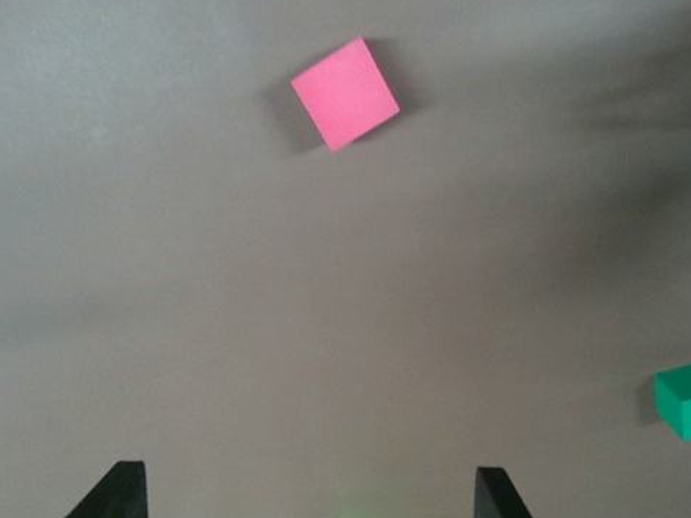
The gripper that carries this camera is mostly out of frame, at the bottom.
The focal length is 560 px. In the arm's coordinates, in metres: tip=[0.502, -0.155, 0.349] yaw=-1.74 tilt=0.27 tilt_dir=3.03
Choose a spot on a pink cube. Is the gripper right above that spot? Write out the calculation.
Pink cube: pixel (344, 91)
Spot straight below the gripper: (327, 213)
Offset right in the image ~ 0.017 m
Offset up in the image ~ 0.105 m
Image right, in the arm's axes = (cos(yaw), sin(yaw)) = (cos(-1.74), sin(-1.74)) = (-0.168, -0.986)
Image up, in the arm's axes = (-sin(yaw), cos(yaw)) = (0.986, -0.168)
Move = offset right * image right + offset up * image up = 0.017 * (-0.168, -0.986) + 0.105 * (0.986, -0.168) = (0.101, -0.034) m
Goal = tip + move = (0.502, -0.155) + (0.101, -0.034) = (0.603, -0.189) m
Length of the move = sqrt(0.101**2 + (-0.034)**2) = 0.107 m
Lined up (within 0.02 m)? 0.107 >= 0.02, so no
